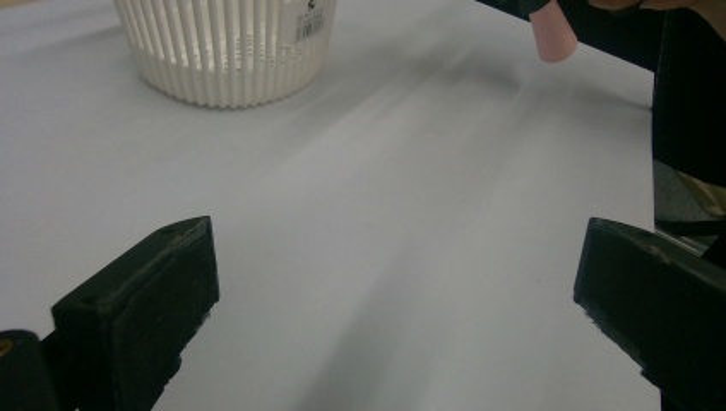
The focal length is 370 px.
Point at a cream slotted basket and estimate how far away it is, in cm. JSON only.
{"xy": [230, 53], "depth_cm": 22.7}
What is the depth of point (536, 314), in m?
0.20
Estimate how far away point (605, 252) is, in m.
0.08
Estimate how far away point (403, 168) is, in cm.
26.0
